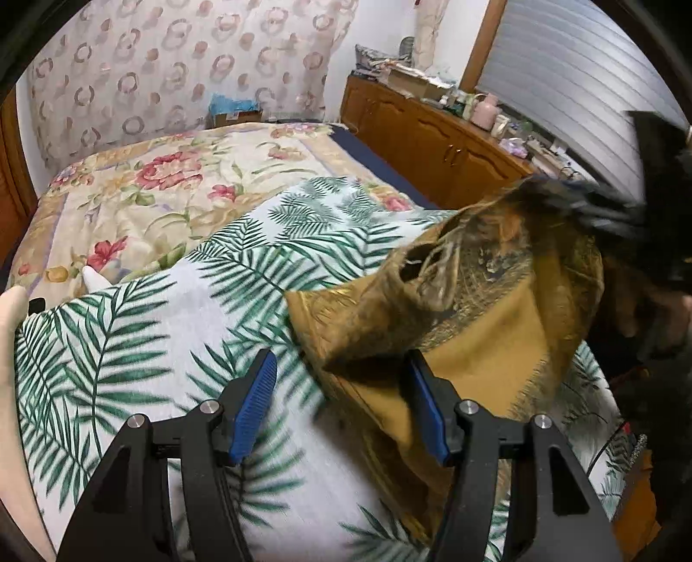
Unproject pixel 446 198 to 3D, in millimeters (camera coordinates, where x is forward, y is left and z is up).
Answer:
(1369, -602, 522)

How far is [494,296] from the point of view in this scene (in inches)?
5.41

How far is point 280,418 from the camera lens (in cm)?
13.2

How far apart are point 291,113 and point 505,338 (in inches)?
80.48

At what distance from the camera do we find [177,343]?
13.9 centimetres

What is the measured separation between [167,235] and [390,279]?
0.62 m

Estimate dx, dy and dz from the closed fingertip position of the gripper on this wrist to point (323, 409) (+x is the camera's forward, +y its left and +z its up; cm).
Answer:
(1.0, 0.9, -3.2)

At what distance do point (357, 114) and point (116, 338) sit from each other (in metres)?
2.08

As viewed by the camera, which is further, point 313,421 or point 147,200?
point 147,200

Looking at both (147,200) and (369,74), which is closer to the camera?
(147,200)

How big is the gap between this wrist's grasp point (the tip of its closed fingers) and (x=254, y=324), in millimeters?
63

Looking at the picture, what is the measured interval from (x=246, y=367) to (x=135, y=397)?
0.07 meters

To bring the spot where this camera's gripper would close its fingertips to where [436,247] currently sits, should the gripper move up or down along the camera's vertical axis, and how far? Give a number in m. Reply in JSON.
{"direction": "up", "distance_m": 0.050}

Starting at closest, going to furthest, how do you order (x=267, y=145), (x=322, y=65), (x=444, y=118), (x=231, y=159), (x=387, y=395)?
(x=387, y=395)
(x=231, y=159)
(x=267, y=145)
(x=444, y=118)
(x=322, y=65)

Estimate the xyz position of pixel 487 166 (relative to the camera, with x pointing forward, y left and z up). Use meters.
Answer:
(1.073, -0.729, 0.616)

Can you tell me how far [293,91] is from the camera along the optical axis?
4.900 feet

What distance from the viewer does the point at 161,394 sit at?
11.9cm

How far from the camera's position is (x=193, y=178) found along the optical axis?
0.70 metres

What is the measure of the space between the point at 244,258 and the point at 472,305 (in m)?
0.16

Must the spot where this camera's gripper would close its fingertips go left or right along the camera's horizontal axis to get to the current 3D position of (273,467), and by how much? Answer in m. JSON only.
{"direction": "left", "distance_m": 0.034}

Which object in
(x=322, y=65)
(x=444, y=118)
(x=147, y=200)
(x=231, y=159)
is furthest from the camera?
(x=322, y=65)

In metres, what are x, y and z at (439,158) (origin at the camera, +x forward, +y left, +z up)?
(1.297, -0.558, 0.743)

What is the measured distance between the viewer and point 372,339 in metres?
0.10

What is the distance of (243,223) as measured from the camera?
50.9cm

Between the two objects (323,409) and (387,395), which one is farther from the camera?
(323,409)

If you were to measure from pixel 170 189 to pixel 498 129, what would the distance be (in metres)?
1.61

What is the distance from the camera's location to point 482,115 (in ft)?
3.87
